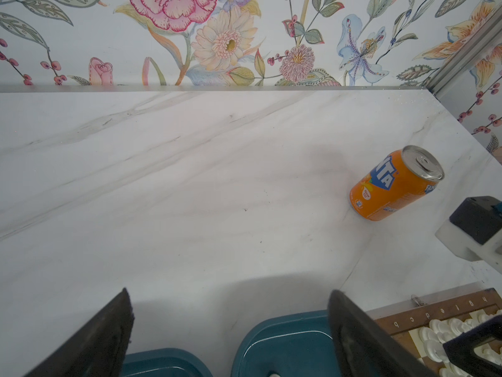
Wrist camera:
Query: Which way must you shift to be aligned with the orange soda can: left or right?
Result: right
Query: Forward distance along the tool axis, fingertips to the orange soda can? Use cm. Number only.
Result: 18.2
